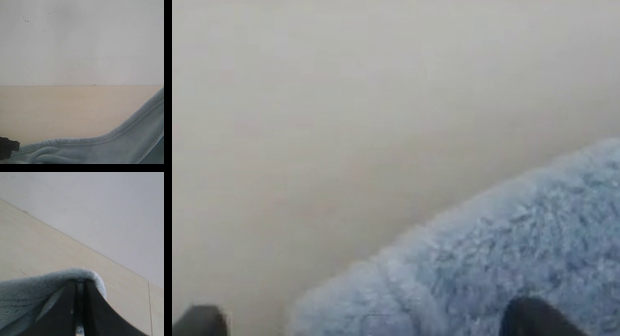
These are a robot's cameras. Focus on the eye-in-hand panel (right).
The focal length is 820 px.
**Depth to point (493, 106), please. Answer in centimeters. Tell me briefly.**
In this image, the depth of point (493, 106) is roughly 14.6 centimeters.

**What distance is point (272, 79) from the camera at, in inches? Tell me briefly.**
Point (272, 79) sits 5.6 inches from the camera.

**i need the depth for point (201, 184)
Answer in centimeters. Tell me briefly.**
Relative to the camera, point (201, 184) sits at a depth of 13.8 centimeters.

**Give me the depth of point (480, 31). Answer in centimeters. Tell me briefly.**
Measured from the camera, point (480, 31) is 14.7 centimeters away.

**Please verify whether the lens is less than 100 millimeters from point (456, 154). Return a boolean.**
false

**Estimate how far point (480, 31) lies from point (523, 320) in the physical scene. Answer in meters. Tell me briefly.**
Straight-line distance, point (523, 320) to point (480, 31): 0.059 meters.

